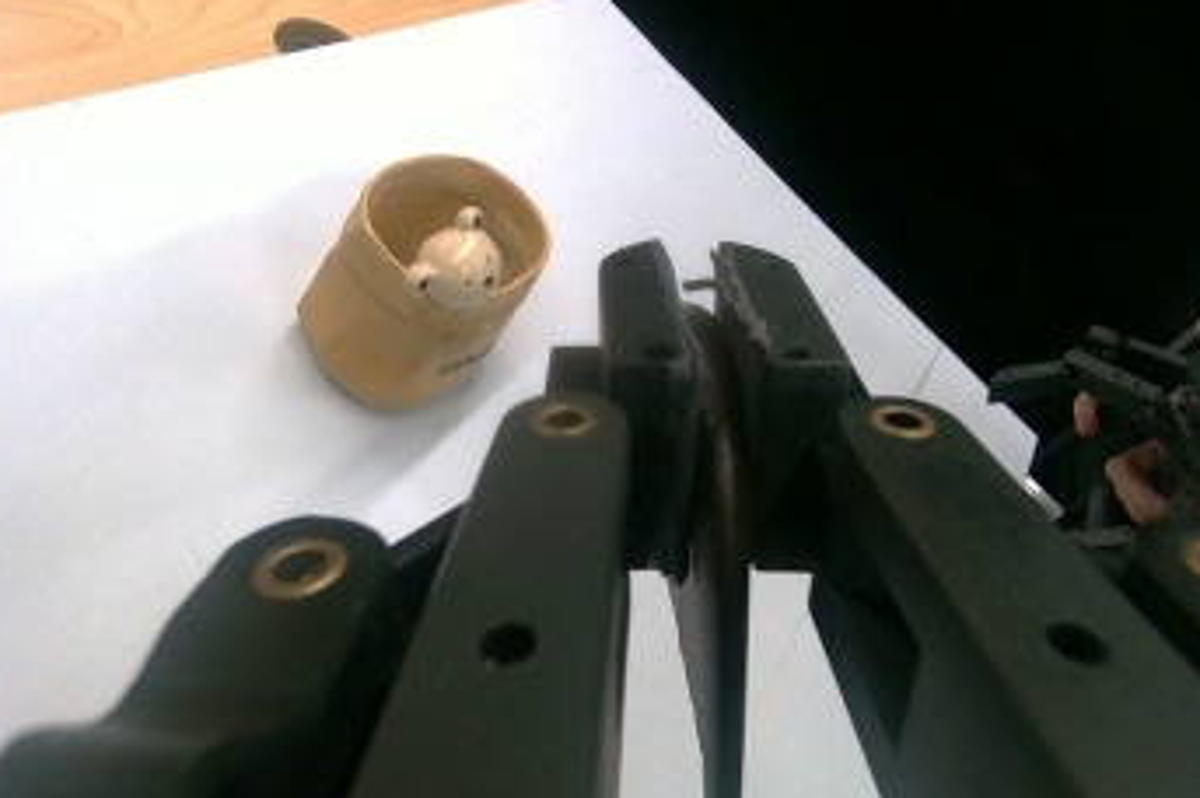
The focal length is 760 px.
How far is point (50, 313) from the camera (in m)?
0.268
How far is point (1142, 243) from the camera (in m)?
0.997
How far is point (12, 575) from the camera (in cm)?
22.6
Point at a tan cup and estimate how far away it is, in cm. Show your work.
Position in the image: (400, 348)
Edge pixels: (347, 389), (493, 170)
Apparent size = √((493 - 347)² + (389 - 170)²) = 263 px
Physical size ≈ 10.6 cm
Distance = focal length · physical size / apparent size = 760 · 10.6 / 263 = 30.6 cm
